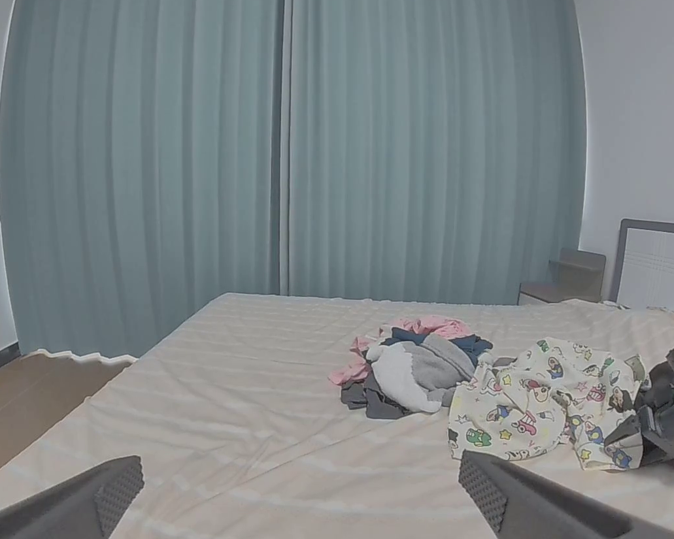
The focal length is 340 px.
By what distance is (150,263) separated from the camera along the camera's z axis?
5.086ft

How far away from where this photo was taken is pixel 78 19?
1235 millimetres

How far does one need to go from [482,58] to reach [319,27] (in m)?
0.848

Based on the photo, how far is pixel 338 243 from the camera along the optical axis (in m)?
1.628

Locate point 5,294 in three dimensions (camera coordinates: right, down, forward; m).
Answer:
(-1.868, 0.115, 1.381)

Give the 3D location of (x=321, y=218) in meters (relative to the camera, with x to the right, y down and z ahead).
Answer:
(-0.072, -0.242, 1.598)

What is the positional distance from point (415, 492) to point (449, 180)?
151.7cm

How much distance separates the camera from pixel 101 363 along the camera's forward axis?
5.105 feet

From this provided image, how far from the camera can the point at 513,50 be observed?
1.577 metres

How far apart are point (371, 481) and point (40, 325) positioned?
2.028m

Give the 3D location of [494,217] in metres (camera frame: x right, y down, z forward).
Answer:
(0.827, -0.278, 1.710)

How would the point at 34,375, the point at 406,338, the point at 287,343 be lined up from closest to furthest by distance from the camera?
the point at 406,338 → the point at 287,343 → the point at 34,375

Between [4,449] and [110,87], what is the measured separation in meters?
1.675

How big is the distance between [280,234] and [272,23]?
103.1cm

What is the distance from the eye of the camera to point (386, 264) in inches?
65.90

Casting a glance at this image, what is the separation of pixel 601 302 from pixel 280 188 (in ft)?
5.776

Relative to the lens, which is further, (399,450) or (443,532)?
(399,450)

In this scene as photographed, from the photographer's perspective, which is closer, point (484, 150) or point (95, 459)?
point (95, 459)

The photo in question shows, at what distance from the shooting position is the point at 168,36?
53.10 inches

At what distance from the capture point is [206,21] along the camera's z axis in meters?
1.360

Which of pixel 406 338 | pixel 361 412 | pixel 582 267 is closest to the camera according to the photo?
pixel 361 412

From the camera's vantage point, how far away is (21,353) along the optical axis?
4.835 ft

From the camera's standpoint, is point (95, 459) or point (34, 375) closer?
point (95, 459)
